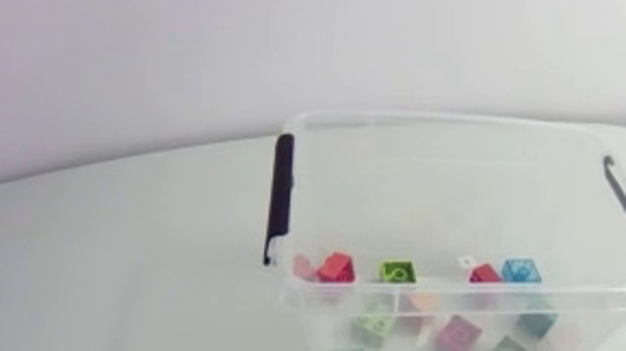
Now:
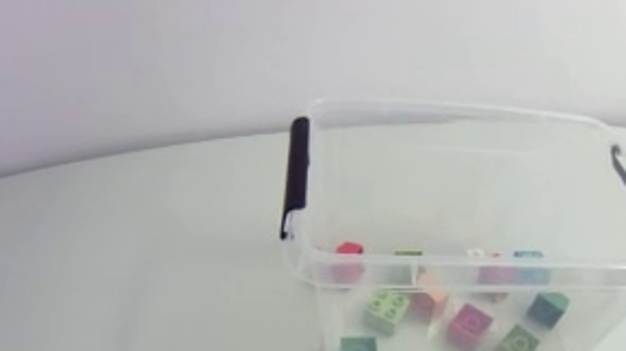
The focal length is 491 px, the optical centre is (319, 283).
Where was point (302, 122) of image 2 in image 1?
[286, 139]
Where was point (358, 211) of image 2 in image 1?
[347, 220]
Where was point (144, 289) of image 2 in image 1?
[135, 299]
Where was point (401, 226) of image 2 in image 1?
[391, 235]
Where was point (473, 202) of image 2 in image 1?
[463, 211]
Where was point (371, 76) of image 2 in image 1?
[362, 79]
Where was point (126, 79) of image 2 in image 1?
[115, 85]
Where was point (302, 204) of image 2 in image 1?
[285, 230]
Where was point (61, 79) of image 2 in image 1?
[50, 86]
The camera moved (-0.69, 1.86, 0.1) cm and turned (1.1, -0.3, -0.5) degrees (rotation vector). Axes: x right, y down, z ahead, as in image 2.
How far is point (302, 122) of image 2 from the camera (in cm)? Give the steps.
Same point in image 1: (286, 139)
Lens distortion: too large to triangulate
Estimated depth: about 35.2 cm
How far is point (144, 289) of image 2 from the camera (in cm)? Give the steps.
Same point in image 1: (135, 299)
Lens distortion: too large to triangulate
Estimated depth: about 48.5 cm
